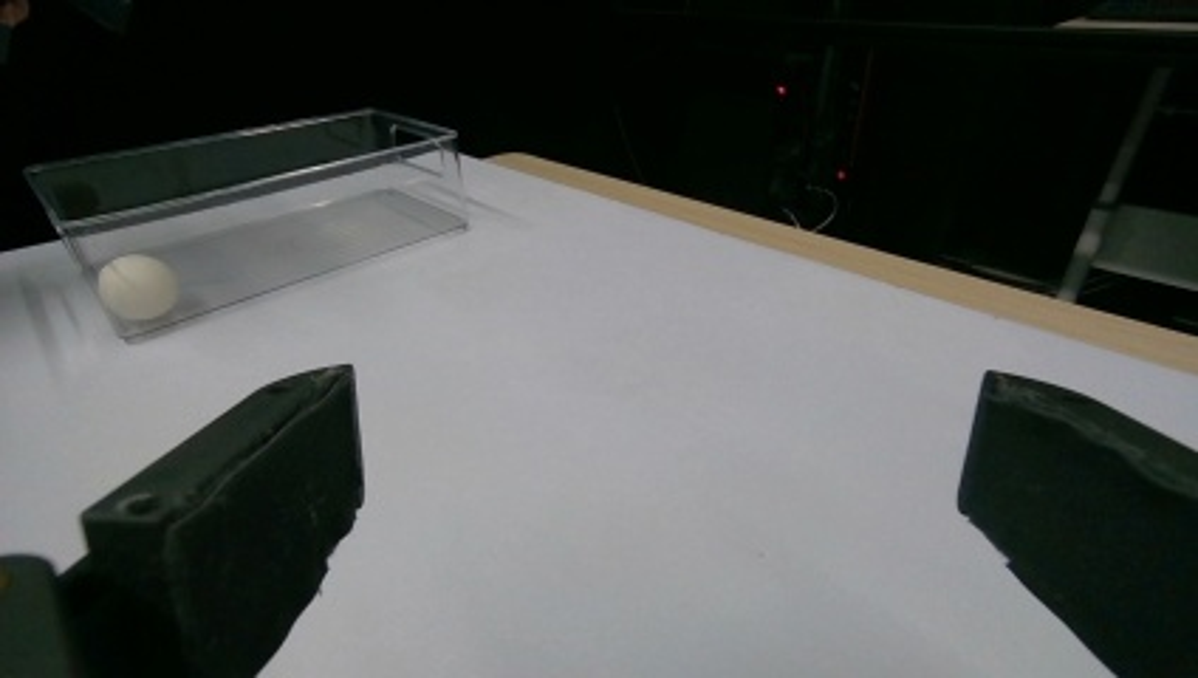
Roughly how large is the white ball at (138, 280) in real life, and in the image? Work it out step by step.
True span ≈ 3.8 cm
Edge pixels: (138, 255), (138, 317)
Span in the image = 317 − 255 = 62 px
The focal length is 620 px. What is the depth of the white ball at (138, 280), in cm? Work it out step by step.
Depth = focal length × true span / span in the image = 620 × 3.8 / 62 = 38.0 cm
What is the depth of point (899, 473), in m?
0.259
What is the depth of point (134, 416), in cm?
31.3
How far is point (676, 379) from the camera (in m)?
0.323
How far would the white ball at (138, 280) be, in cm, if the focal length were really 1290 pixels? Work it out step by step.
Depth = focal length × true span / span in the image = 1290 × 3.8 / 62 = 79.1 cm
